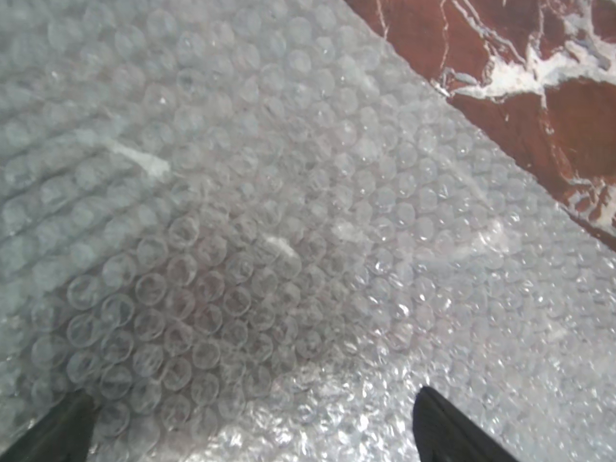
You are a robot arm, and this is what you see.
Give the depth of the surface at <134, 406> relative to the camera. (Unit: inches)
3.7 in.
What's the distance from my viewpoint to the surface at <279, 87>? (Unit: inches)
4.4 in.
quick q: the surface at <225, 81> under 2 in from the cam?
No.
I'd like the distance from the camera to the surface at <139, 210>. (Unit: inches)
3.7 in.
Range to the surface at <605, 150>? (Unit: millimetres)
185 mm.
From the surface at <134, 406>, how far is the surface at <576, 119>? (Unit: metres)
0.220 m.
